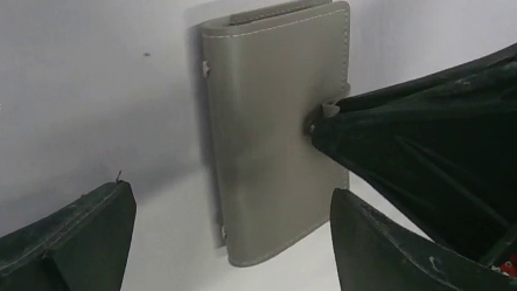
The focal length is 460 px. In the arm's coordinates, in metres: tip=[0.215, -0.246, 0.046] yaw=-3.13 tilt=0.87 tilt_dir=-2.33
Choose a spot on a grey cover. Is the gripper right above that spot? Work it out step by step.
Grey cover: at (277, 60)
Where the gripper would land: (168, 160)
Gap right in the picture ≈ 0.040 m
Gap up in the picture ≈ 0.038 m
Picture right, in the arm's axes = (cos(yaw), sin(yaw)) = (cos(-3.13), sin(-3.13)) = (-1.000, -0.012)
Picture up, in the arm's axes = (-sin(yaw), cos(yaw)) = (0.012, -1.000)
Move = gap right · picture right + gap up · picture up = 0.040 · (-1.000, -0.012) + 0.038 · (0.012, -1.000) = (-0.040, -0.038) m
Target = tip + move = (0.215, -0.246) + (-0.040, -0.038) = (0.175, -0.284) m
Distance to move = √((-0.040)² + (-0.038)²) = 0.055 m
Lined up (within 0.02 m)? 0.055 ≥ 0.02, so no
